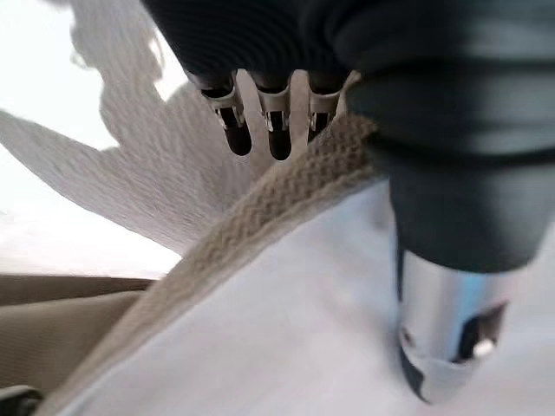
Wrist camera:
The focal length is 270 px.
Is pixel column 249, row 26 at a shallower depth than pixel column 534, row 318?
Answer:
yes
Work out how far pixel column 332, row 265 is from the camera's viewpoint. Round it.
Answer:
about 0.12 meters
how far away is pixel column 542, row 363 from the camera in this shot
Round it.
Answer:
about 0.13 meters
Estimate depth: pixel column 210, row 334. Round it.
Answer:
about 0.12 meters
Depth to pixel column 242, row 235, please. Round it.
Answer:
about 0.11 meters
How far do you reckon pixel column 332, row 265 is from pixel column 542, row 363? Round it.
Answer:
about 0.12 meters
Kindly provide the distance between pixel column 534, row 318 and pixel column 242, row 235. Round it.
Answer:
about 0.15 meters
